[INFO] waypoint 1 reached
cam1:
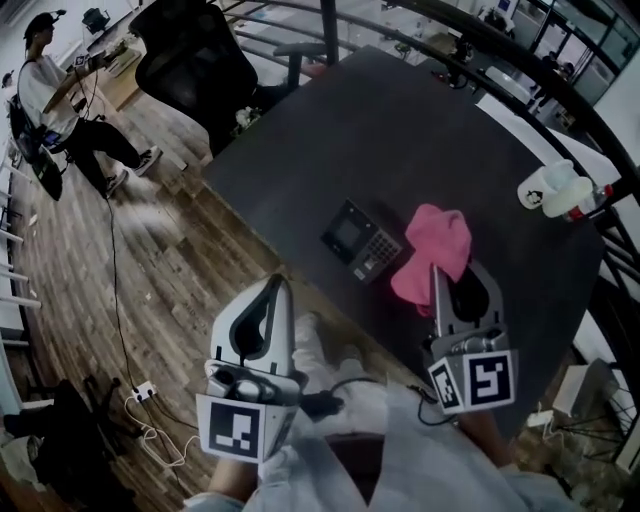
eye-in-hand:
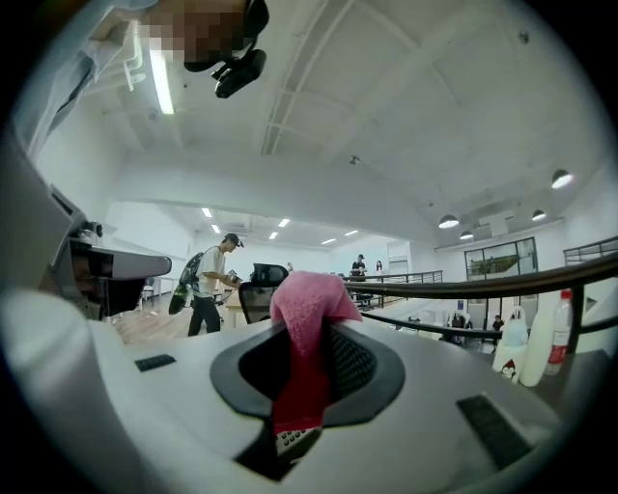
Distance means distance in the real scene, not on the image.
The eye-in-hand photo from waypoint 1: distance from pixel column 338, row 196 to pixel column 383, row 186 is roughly 1.76 metres
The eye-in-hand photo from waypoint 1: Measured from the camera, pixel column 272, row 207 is 2.67 metres away.
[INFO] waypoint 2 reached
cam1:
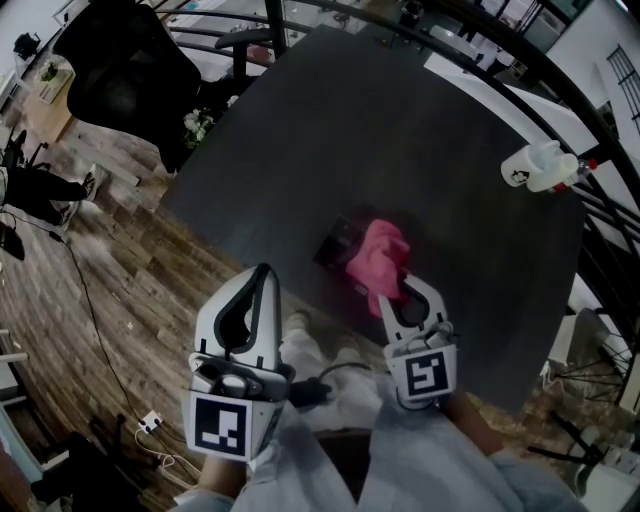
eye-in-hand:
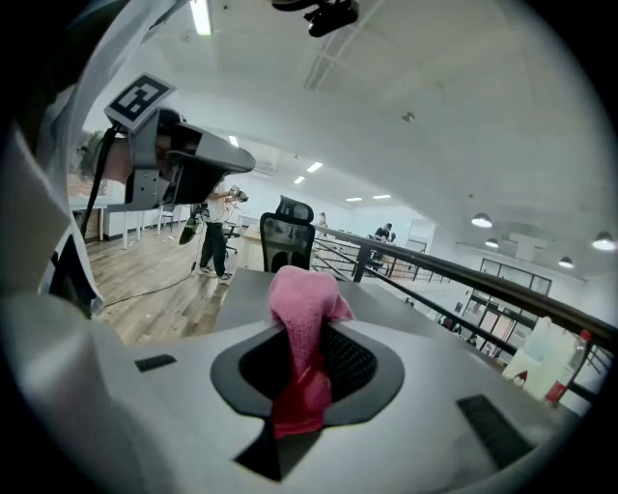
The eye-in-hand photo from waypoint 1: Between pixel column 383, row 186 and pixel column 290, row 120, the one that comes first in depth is pixel column 290, row 120.
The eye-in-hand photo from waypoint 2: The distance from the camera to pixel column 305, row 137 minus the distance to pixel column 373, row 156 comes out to -0.40 metres.
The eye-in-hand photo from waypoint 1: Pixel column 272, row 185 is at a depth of 2.67 metres.
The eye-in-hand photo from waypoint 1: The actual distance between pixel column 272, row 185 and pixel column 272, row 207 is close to 0.45 metres.
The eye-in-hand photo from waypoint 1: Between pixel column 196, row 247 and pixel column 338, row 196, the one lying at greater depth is pixel column 196, row 247.
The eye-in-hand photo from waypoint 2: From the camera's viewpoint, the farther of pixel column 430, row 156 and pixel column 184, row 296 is pixel column 430, row 156.
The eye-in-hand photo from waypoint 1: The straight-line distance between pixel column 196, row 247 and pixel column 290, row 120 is 5.84 metres.
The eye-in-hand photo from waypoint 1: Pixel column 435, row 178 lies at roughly 3.10 metres from the camera.
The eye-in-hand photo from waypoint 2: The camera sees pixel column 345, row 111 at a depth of 2.12 metres.
